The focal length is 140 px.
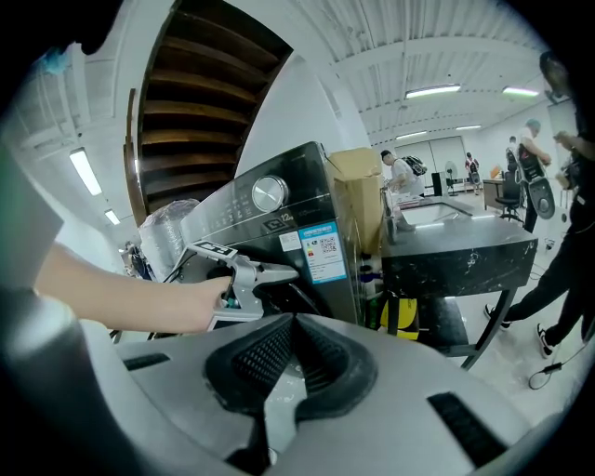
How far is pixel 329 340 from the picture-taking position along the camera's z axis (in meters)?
0.07

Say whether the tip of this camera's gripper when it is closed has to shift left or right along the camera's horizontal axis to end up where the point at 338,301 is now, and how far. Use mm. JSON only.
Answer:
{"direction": "right", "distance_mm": 91}

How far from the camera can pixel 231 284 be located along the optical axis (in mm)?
160

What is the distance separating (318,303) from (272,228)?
7.30 inches

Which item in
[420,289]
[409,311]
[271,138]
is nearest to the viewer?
[420,289]

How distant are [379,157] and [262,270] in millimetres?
929

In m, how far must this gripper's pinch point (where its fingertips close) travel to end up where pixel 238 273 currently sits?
0.09

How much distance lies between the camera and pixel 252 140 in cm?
147.0

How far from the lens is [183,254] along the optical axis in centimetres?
16.3

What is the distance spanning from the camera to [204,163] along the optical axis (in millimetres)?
1329

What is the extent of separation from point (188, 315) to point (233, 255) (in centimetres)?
10.1

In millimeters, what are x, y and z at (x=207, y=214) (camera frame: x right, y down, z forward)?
(-238, -76, 328)

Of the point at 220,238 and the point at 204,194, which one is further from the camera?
the point at 204,194

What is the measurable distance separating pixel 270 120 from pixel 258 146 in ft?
1.09

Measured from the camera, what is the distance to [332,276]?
25.8 cm

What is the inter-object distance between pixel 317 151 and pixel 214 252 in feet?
0.72

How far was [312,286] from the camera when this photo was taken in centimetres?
27.6

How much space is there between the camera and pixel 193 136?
3.351 feet

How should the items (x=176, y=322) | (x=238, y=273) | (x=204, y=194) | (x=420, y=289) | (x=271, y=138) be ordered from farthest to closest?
(x=204, y=194) → (x=271, y=138) → (x=420, y=289) → (x=238, y=273) → (x=176, y=322)

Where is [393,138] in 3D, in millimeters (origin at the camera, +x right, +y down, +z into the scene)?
(3181, -3510, 3495)

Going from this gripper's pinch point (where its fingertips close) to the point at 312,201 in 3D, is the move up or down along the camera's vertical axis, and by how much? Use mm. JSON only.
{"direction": "up", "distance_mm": 122}

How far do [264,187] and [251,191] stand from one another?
4.2cm

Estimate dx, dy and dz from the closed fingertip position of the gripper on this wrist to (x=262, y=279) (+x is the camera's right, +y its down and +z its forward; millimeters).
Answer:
(-46, 1, 96)

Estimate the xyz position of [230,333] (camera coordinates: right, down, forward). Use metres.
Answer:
(-0.041, 0.054, 0.071)

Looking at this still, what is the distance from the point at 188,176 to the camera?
134.1 cm

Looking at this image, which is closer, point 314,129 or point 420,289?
point 420,289
